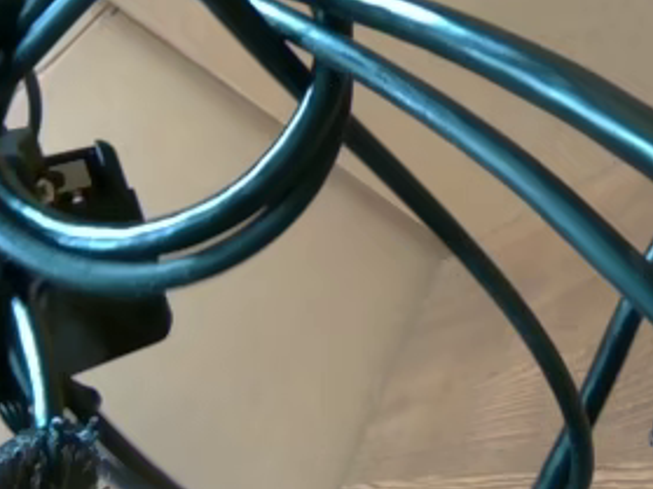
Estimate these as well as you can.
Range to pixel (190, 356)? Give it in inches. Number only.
41.9

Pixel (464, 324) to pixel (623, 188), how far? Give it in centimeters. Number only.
28.7

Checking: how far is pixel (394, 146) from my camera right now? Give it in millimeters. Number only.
1028

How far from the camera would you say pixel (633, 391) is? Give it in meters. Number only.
0.599

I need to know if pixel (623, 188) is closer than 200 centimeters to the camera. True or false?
true

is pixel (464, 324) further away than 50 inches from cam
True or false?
false

